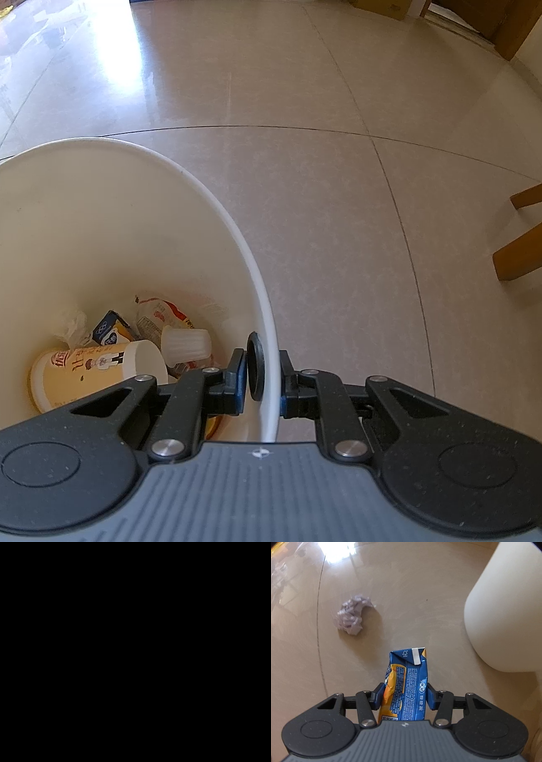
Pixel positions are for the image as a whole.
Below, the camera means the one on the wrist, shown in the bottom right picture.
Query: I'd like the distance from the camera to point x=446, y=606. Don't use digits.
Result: Twenty-six centimetres.
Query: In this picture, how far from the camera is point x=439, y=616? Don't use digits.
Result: Twenty-six centimetres.
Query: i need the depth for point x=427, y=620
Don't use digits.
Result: Twenty-five centimetres.
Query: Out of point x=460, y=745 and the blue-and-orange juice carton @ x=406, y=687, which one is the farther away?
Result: The blue-and-orange juice carton @ x=406, y=687.
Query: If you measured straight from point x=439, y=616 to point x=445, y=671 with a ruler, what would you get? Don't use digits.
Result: Twelve centimetres.
